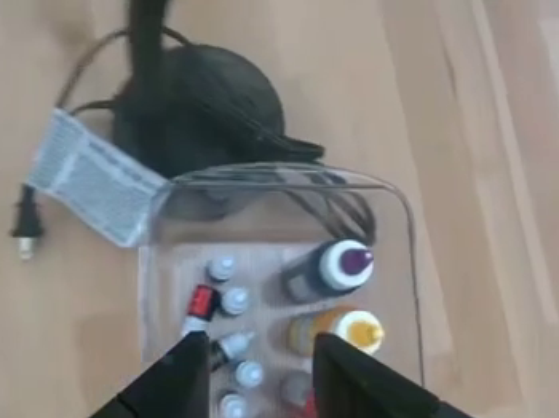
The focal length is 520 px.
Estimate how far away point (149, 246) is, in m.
0.386
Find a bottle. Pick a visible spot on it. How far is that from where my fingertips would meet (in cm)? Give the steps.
Where the fingertips would meet: at (263, 367), depth ≈ 10.9 cm
Bottle: at (333, 270), depth ≈ 29.5 cm
Forward = object depth - fingertip depth = 29.5 - 10.9 = 18.6 cm
Right of the fingertips ≈ 5.7 cm
Down from the fingertips ≈ -2.3 cm
Total distance = √(forward² + right² + down²) = √(18.6² + 5.7² + (-2.3)²) = 19.6 cm
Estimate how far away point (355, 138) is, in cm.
41.4
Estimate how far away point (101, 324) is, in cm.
37.6
